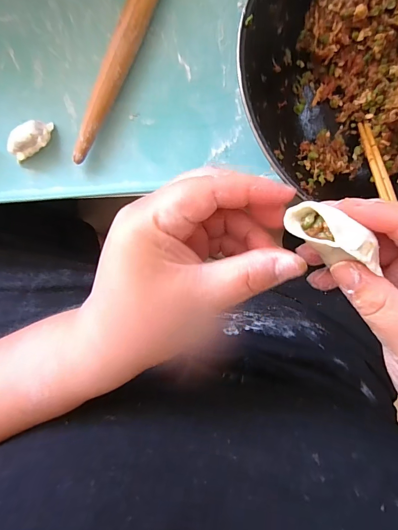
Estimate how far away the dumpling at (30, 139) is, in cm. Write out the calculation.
Edges: (8, 152), (52, 122)
Actual size ≈ 5.3 cm
Size in the image = √((52 − 8)² + (152 − 122)²) = 53 px
Focal length ≈ 340 px
Distance = focal length × actual size / size in the image = 340 × 5.3 / 53 = 34.0 cm
